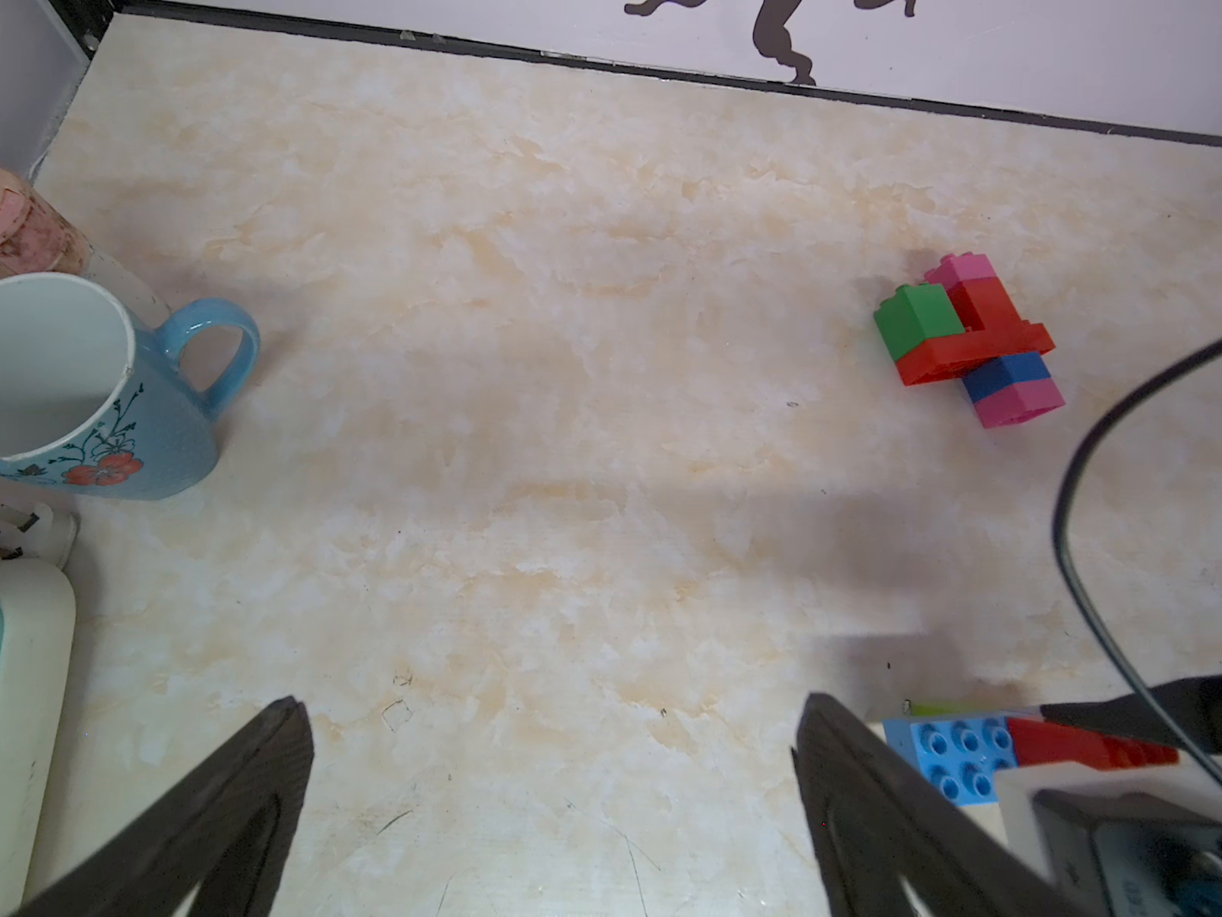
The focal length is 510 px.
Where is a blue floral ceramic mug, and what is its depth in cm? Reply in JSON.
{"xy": [43, 390], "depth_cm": 24.4}
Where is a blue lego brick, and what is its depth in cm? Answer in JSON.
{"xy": [1021, 367], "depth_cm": 34.3}
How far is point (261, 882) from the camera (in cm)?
7.9
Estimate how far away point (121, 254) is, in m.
0.34
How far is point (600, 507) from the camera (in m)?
0.32
